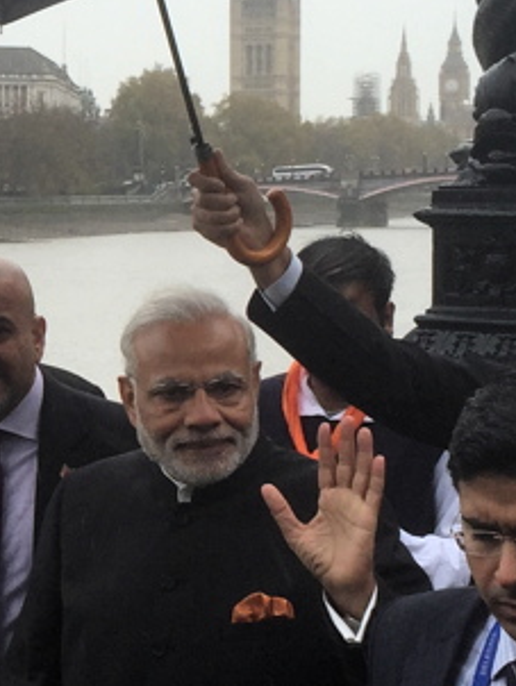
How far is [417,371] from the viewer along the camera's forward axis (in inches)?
112

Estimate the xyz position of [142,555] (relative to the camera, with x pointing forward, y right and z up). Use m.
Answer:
(2.58, -0.16, -0.29)

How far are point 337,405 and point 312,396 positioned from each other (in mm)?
72

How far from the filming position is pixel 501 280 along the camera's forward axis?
4496 mm

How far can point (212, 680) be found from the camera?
2479 millimetres

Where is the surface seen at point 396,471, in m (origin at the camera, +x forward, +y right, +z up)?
(3.24, 0.24, -0.22)

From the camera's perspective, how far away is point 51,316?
25.7 m

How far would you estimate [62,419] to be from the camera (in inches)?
137

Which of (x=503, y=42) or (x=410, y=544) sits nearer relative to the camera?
(x=410, y=544)

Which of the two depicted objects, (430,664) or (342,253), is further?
(342,253)

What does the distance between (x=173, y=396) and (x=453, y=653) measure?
2.67ft

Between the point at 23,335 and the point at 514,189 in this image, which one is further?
the point at 514,189

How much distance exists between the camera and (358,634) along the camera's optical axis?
2.28m

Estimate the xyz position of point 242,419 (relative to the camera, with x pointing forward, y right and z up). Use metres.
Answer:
(2.60, -0.02, -0.11)

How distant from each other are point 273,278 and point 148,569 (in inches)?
19.3

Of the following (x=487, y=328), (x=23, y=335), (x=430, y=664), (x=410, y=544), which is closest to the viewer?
(x=430, y=664)

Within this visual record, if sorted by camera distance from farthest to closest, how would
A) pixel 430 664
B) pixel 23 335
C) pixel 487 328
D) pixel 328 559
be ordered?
pixel 487 328, pixel 23 335, pixel 328 559, pixel 430 664

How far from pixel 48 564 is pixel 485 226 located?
2074 millimetres

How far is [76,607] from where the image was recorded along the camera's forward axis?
260 centimetres

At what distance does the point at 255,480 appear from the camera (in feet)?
8.63

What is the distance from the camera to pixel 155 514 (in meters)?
2.62

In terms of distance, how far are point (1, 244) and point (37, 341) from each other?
159 ft

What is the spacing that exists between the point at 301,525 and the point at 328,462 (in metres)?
0.09
